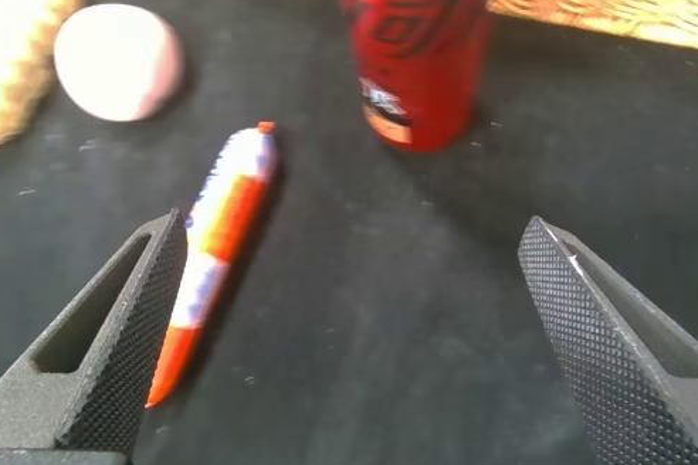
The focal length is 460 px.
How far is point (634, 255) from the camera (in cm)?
22.3
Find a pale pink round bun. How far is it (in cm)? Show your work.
Location: (118, 54)
Opposite edges: (56, 63), (183, 63)
Size in the image = 183 - 56 = 127 px
Physical size ~ 7.6 cm
Distance = focal length * physical size / size in the image = 460 * 7.6 / 127 = 27.5 cm
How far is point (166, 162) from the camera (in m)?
0.291
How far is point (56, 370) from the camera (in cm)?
8.1
